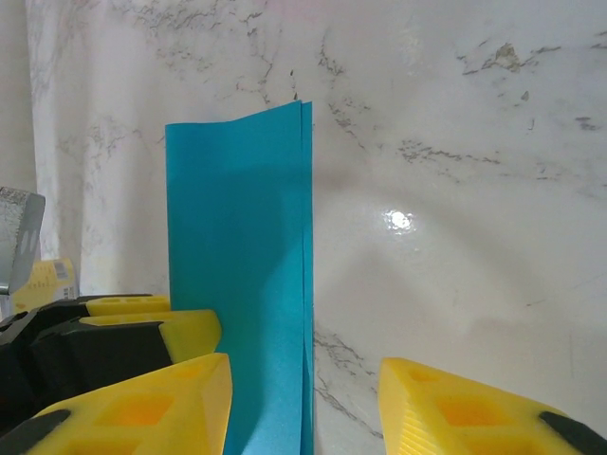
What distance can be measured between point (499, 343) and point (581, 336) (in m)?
0.019

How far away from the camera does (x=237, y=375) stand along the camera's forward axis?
189 millimetres

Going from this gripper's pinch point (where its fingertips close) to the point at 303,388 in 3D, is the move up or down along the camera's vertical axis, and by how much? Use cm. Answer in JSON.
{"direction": "down", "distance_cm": 3.1}

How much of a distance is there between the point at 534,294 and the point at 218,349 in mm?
154

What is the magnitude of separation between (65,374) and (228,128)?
12.8cm

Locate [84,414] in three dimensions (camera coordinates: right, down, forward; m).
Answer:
(-0.037, 0.031, 0.063)

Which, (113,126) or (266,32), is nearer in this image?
(266,32)

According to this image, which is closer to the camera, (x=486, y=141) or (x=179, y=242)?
(x=486, y=141)

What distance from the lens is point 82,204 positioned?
0.383 metres

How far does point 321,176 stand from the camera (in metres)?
0.143

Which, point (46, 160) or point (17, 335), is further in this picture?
point (46, 160)

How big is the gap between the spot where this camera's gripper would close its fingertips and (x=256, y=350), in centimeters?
9.0

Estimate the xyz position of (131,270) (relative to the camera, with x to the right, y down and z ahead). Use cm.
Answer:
(-13.6, 3.2, 29.4)

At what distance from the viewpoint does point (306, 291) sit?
6.00 inches

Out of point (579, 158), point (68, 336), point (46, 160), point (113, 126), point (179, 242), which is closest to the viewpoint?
point (579, 158)

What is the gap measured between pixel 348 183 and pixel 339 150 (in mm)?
13

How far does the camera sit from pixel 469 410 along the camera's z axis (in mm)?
71

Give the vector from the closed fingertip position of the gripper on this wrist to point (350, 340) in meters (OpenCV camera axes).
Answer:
(0.017, 0.005, 0.044)

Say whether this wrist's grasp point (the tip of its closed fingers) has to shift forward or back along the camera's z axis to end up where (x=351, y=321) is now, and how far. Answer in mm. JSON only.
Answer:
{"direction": "forward", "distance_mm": 44}

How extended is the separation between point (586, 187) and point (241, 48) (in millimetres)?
151

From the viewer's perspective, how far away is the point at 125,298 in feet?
0.701

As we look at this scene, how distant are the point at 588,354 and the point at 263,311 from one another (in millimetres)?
122

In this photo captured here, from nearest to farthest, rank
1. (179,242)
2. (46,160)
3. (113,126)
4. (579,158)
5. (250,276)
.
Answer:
(579,158) → (250,276) → (179,242) → (113,126) → (46,160)

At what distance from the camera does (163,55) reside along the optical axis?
234 mm

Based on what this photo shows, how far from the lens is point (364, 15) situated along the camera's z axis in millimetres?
125

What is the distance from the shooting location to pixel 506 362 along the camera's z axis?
99 mm

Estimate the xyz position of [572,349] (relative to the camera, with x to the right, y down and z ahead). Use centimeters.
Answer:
(6.4, 2.8, 8.9)
